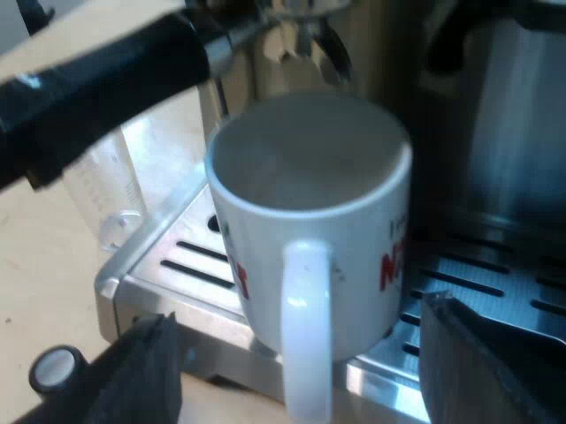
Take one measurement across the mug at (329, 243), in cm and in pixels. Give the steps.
Actual size ≈ 12.1 cm
Endpoints: (292, 94), (357, 354)
Size in pixels = √((357 - 292)² + (354 - 94)²) = 268 px
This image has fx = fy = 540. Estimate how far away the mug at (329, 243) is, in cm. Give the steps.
Distance = focal length · actual size / size in pixels = 540 · 12.1 / 268 = 24.4 cm
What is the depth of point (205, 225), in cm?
32.2
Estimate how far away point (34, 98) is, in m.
0.159
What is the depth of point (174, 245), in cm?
31.3
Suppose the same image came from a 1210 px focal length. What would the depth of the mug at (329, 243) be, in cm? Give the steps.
Distance = focal length · actual size / size in pixels = 1210 · 12.1 / 268 = 54.6 cm
